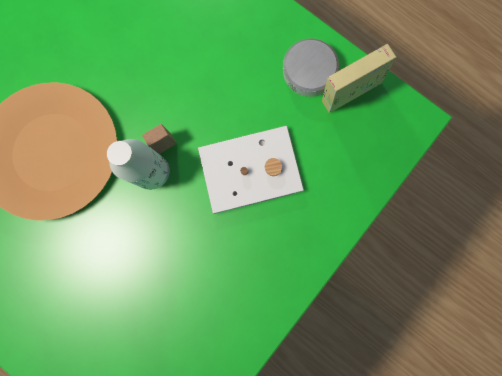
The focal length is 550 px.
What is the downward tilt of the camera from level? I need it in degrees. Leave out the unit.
83
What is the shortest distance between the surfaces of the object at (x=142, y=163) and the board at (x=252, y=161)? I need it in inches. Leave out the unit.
2
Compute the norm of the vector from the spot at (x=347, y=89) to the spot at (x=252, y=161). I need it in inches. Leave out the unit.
7
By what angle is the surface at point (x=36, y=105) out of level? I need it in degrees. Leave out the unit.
22
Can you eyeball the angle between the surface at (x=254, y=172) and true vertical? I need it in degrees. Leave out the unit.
90
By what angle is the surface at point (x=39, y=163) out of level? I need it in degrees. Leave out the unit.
0
